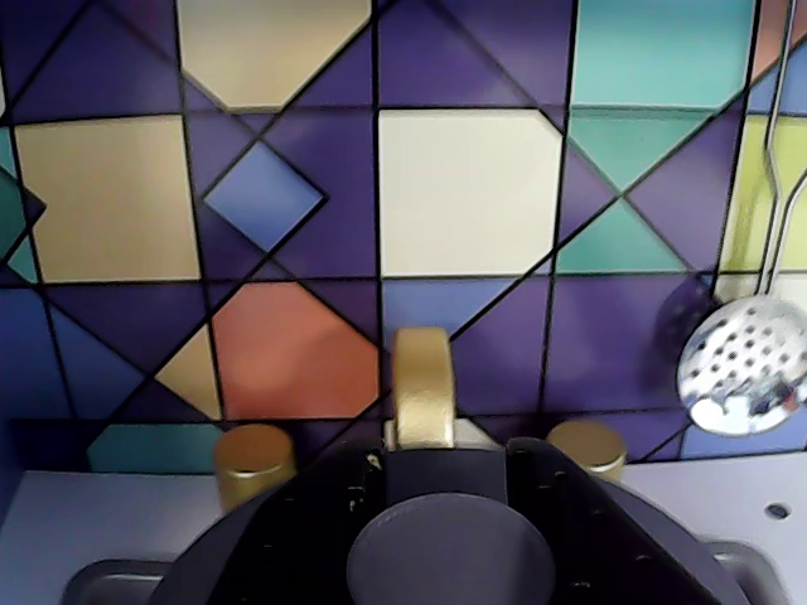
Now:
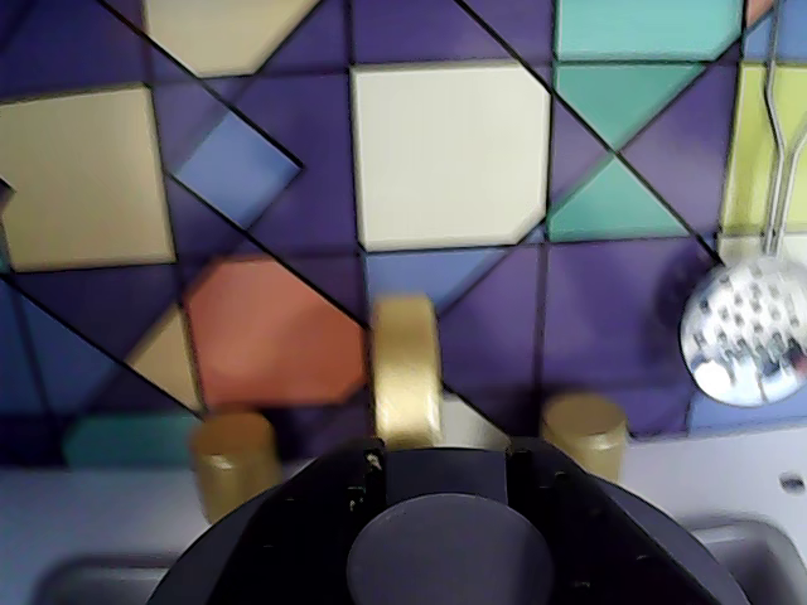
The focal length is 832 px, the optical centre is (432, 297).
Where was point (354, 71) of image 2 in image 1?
[380, 115]
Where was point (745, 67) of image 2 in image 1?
[749, 119]
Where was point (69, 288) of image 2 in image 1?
[100, 302]
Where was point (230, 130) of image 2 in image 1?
[258, 159]
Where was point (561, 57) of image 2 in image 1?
[573, 108]
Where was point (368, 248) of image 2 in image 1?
[385, 275]
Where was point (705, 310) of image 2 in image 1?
[702, 344]
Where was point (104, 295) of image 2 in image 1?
[132, 310]
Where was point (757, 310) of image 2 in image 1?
[749, 346]
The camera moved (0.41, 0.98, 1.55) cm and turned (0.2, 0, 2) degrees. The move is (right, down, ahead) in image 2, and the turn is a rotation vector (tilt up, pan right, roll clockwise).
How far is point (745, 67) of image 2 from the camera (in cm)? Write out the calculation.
Same point in image 1: (749, 119)
Lens distortion: too large to triangulate
Depth by eye ≈ 24.0 cm
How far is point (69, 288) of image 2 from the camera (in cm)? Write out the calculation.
Same point in image 1: (100, 302)
Lens distortion: too large to triangulate
Depth by eye ≈ 26.4 cm
